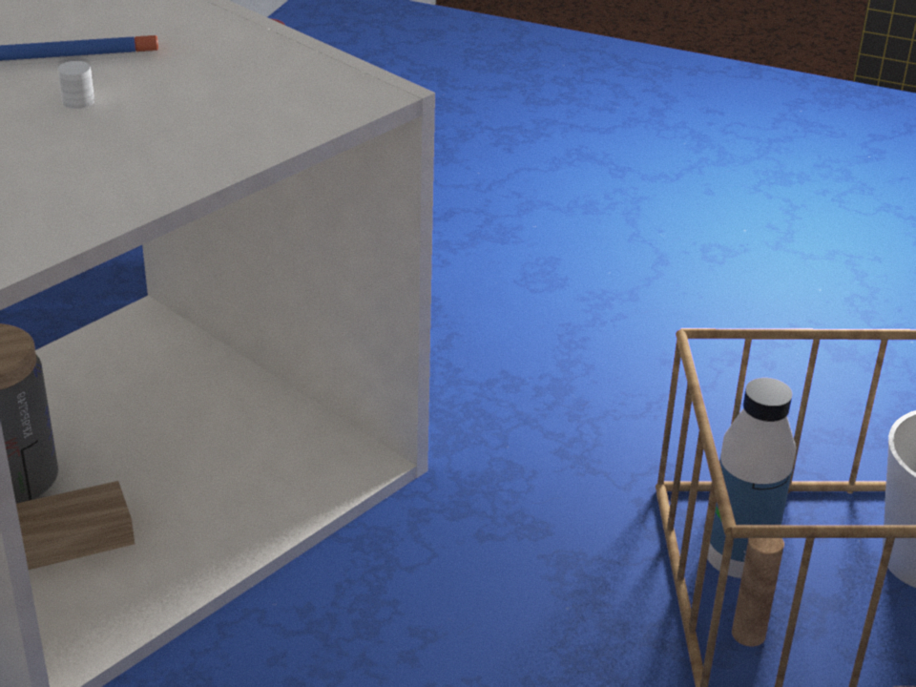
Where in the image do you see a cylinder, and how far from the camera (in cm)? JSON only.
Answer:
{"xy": [757, 590], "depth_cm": 97.9}

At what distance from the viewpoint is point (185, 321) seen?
4.174 ft

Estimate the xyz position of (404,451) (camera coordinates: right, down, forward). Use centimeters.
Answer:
(-3.9, 7.9, 113.4)

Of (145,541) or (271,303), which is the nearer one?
(145,541)

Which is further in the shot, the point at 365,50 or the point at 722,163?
the point at 365,50

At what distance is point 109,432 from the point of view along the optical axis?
3.779ft

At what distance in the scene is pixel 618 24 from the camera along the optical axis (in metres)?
3.529

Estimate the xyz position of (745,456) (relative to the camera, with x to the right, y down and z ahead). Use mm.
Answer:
(187, 73, 1004)

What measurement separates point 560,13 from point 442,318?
7.852 ft

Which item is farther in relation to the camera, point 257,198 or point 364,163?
point 257,198

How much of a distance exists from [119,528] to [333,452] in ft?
0.568

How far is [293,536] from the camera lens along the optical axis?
1065 mm

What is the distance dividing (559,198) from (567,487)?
41.8cm

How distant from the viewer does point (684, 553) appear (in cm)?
103.0

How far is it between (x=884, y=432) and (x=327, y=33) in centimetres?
85.4

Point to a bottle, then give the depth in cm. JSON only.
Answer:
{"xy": [755, 467], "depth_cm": 100.3}

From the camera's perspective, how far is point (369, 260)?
106.5cm

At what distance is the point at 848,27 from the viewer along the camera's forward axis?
3550 mm

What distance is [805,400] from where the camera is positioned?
1083mm
